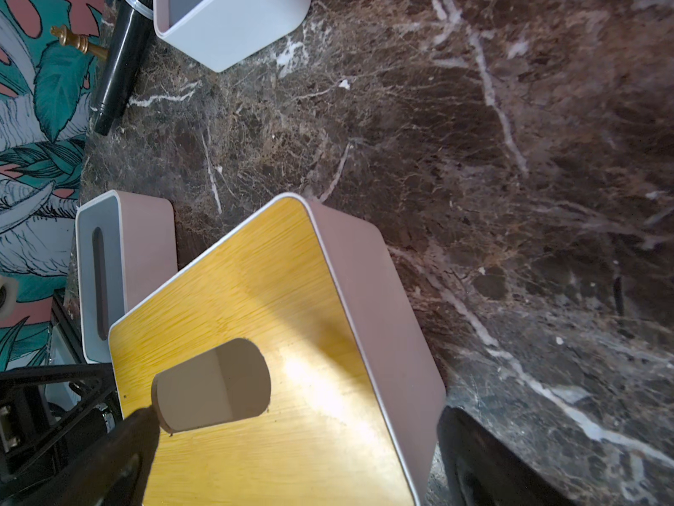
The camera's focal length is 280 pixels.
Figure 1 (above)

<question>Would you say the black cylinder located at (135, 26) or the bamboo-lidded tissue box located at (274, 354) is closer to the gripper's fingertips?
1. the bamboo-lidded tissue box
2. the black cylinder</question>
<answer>1. the bamboo-lidded tissue box</answer>
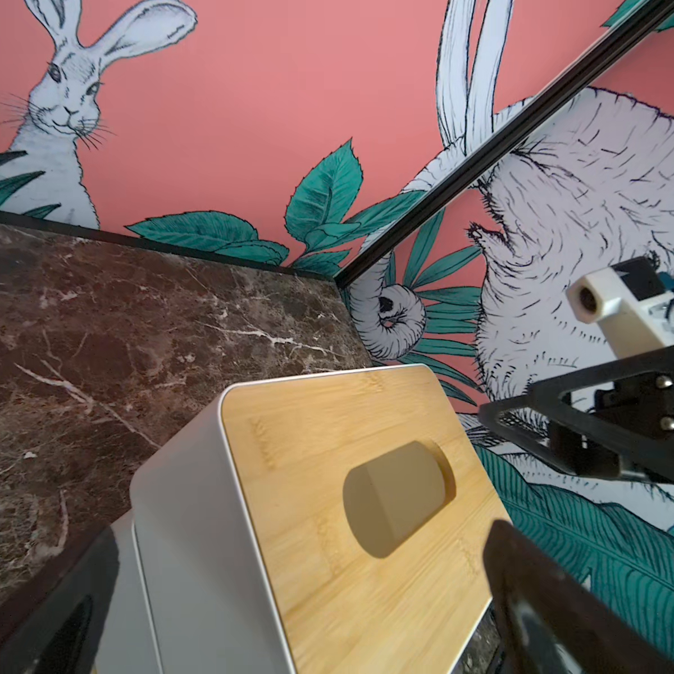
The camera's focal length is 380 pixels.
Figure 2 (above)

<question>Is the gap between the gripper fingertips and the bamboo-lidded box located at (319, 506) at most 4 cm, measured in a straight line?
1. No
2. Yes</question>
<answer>1. No</answer>
